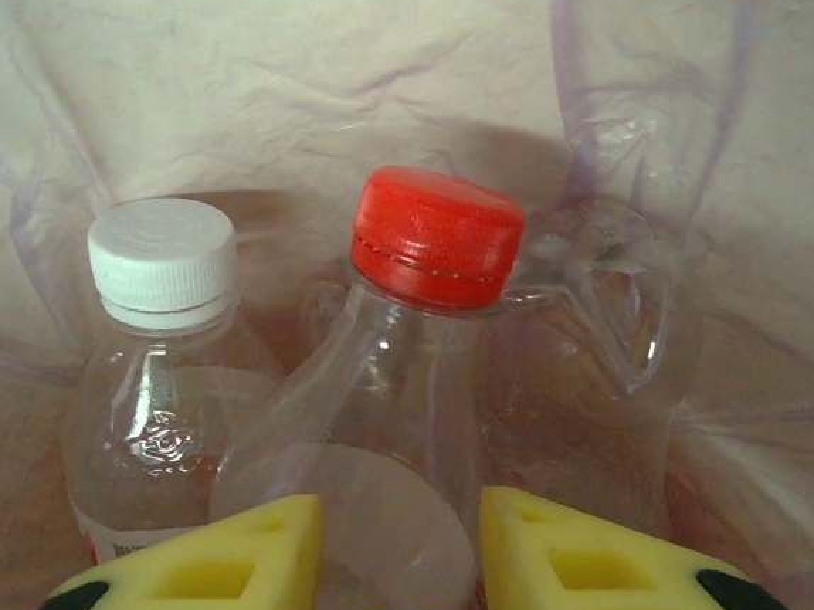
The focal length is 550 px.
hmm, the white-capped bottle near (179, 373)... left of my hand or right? Left.
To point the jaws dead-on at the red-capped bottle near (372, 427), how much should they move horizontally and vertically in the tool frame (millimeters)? 5 millimeters to the left and 1 millimeter up.
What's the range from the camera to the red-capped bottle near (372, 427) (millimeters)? Approx. 114 millimeters.
